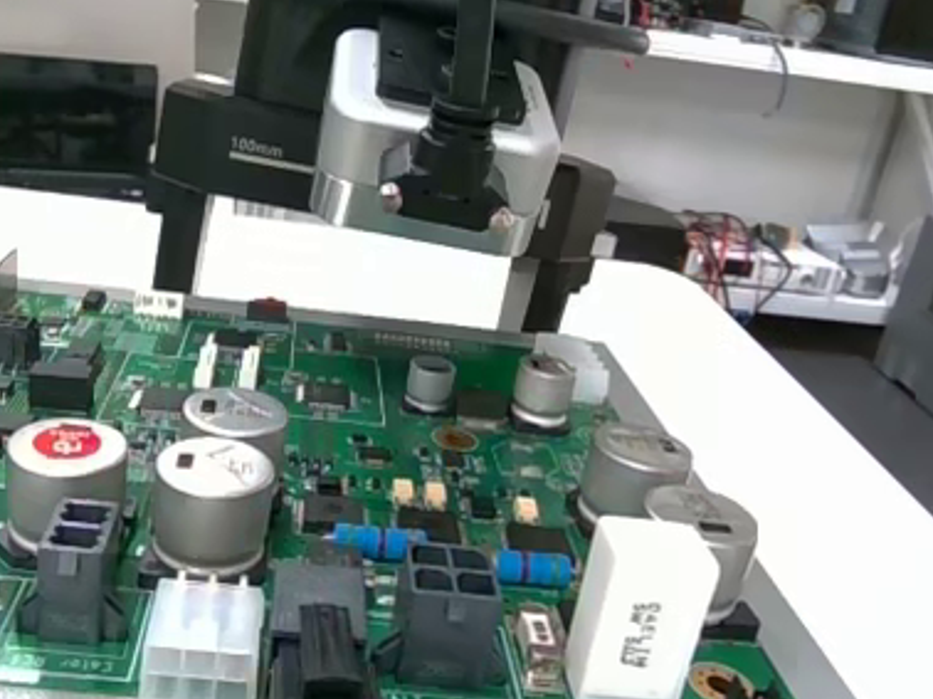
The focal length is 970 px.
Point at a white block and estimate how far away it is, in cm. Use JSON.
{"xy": [633, 608], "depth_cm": 12.8}
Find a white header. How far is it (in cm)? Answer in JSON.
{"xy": [208, 645], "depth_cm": 12.3}
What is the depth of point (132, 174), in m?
1.844
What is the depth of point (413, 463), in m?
0.197
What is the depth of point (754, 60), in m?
2.513
